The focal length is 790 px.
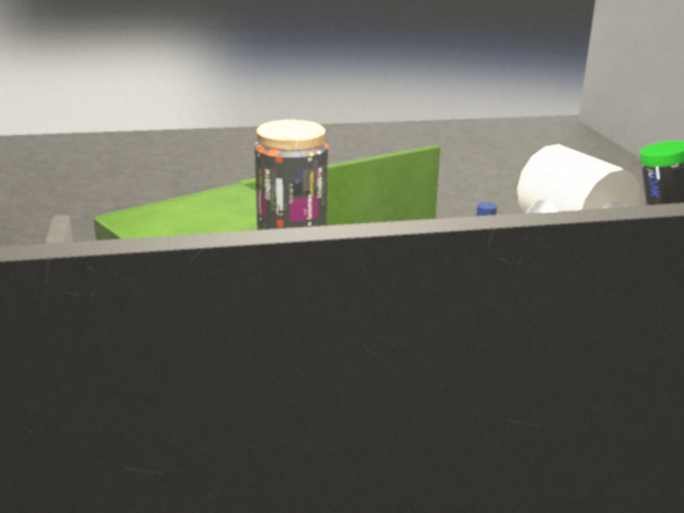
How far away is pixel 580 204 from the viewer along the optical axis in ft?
3.189

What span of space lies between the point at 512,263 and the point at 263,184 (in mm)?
451

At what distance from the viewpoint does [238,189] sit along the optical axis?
1.152 meters

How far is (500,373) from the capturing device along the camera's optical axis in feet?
1.704

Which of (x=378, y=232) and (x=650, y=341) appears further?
(x=650, y=341)

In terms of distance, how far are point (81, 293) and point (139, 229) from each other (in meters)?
0.590

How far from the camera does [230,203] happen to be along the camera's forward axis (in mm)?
1100

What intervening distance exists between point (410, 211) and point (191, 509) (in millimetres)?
929

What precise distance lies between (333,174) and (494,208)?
262 mm

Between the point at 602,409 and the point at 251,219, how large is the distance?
0.601m

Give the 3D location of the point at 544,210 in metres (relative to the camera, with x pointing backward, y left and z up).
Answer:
(-1.015, -0.260, 0.060)

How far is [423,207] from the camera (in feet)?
4.583

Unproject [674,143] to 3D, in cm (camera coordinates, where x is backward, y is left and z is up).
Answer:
(-114.0, -48.2, 16.3)

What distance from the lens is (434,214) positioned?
4.650 feet

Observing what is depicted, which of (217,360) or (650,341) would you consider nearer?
(217,360)

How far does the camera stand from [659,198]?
1.131 meters

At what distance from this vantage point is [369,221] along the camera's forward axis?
4.392 feet

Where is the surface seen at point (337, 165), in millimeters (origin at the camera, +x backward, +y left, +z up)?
(-1264, 8, 145)

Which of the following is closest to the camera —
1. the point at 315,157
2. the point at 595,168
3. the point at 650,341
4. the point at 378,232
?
the point at 378,232

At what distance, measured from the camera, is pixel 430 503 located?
0.554 metres

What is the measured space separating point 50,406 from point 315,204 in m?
0.477

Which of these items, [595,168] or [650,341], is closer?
[650,341]

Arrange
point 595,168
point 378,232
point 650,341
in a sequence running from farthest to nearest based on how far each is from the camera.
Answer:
point 595,168, point 650,341, point 378,232
